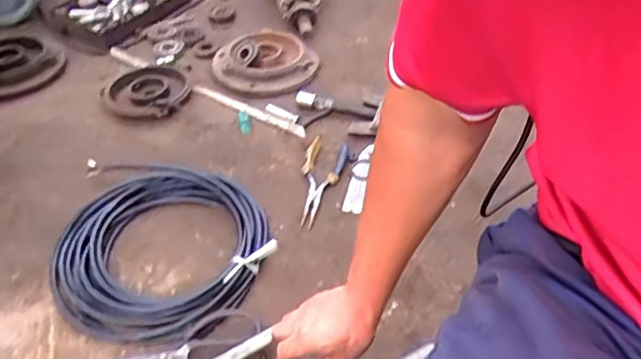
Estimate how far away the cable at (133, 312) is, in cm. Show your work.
Opposite edges: (54, 251), (275, 251)
Actual size: about 34.4 cm
Size in the image = 275 - 54 = 221 px
Focal length: about 540 px
Depth = focal length * actual size / size in the image = 540 * 34.4 / 221 = 84.1 cm
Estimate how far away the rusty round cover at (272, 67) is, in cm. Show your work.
Opposite edges: (213, 75), (315, 52)
Actual size: about 21.9 cm
Size in the image = sqrt((315 - 213)^2 + (75 - 52)^2) = 105 px
Depth = focal length * actual size / size in the image = 540 * 21.9 / 105 = 112.6 cm
